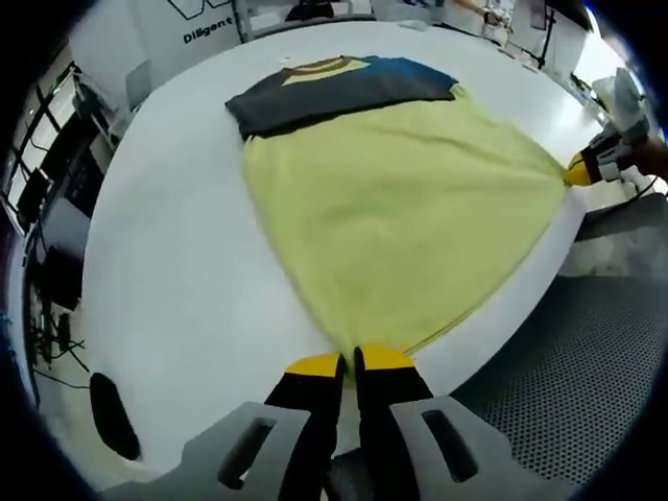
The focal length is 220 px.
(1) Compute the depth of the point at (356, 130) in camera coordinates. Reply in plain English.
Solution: From the lens, the point at (356, 130) is about 19.6 cm away.
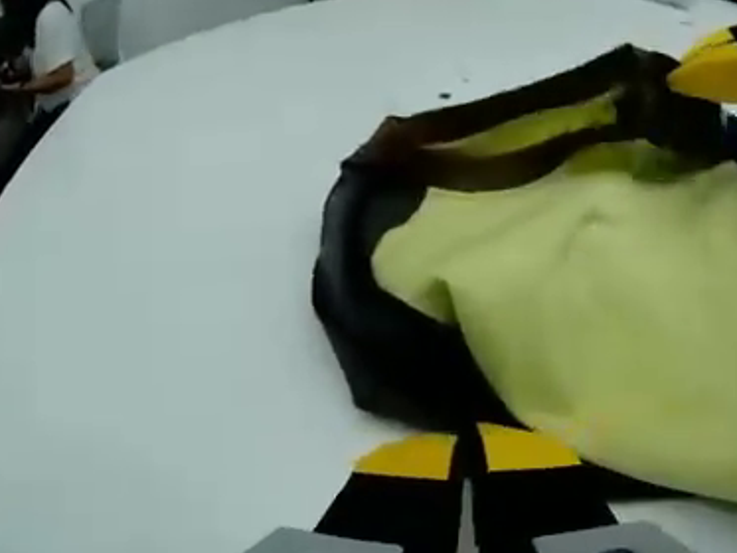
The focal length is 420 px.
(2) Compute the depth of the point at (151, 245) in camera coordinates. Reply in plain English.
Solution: From the lens, the point at (151, 245) is about 21.6 cm away.
